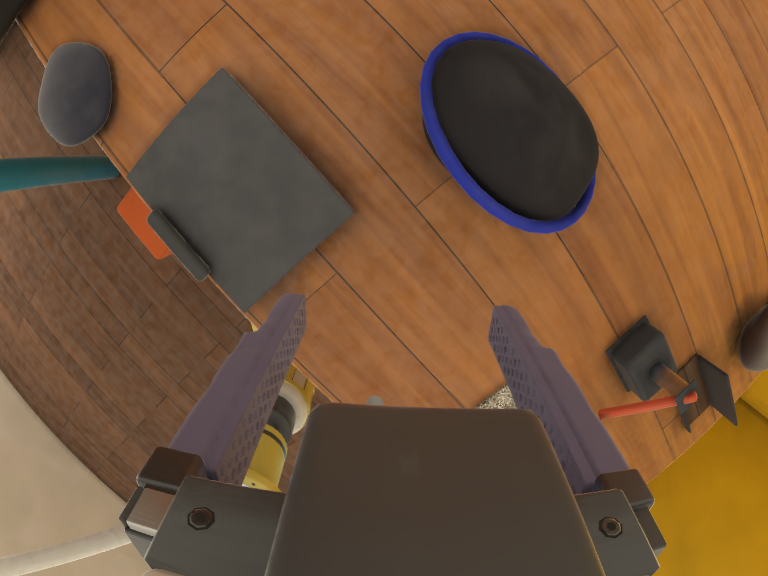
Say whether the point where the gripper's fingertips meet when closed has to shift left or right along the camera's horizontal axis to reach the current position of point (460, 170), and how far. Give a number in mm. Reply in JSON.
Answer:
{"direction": "right", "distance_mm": 76}

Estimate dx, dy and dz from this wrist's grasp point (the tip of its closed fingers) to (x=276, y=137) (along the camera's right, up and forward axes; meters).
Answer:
(-0.139, 0.199, 0.280)

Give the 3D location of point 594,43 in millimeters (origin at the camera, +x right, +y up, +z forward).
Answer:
(316, 367, 449)

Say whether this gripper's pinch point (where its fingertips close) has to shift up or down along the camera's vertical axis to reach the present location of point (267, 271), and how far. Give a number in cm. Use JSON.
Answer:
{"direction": "up", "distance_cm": 3.4}

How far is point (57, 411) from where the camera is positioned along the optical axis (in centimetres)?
148.2

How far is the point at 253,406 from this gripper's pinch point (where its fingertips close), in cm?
8.4

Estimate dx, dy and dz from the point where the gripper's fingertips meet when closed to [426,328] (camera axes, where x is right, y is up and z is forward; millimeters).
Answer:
(56, -47, 401)

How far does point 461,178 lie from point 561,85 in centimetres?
18.6

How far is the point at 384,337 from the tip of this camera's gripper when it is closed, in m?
0.408

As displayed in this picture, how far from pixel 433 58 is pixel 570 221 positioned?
259 mm

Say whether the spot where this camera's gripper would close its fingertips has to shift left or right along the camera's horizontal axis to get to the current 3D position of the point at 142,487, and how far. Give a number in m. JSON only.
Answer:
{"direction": "left", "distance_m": 0.055}

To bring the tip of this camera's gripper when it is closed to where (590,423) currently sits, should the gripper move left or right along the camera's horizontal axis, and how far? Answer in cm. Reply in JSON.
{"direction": "right", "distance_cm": 4.9}

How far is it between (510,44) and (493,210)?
0.776 ft

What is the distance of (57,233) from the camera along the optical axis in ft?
4.034

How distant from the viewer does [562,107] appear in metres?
0.385

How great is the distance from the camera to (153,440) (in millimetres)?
1517

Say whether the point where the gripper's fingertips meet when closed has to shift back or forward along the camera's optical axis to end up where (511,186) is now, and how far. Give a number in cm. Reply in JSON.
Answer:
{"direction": "forward", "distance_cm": 24.3}

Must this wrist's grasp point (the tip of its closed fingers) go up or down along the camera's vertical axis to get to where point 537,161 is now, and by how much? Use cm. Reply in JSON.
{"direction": "up", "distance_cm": 15.2}

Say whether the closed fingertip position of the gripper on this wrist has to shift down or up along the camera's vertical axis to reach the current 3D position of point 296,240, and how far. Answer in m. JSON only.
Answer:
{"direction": "up", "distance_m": 0.073}

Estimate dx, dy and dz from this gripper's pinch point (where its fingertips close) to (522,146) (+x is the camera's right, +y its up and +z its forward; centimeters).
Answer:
(14.3, 16.6, 21.9)
